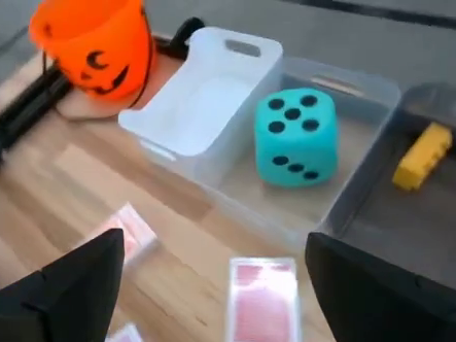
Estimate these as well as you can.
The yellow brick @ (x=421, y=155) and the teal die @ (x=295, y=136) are 5.2 inches apart.
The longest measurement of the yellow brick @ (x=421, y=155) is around 3.0 inches.
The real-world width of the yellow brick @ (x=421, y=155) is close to 1.3 inches.
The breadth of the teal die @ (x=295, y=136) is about 3.1 inches.
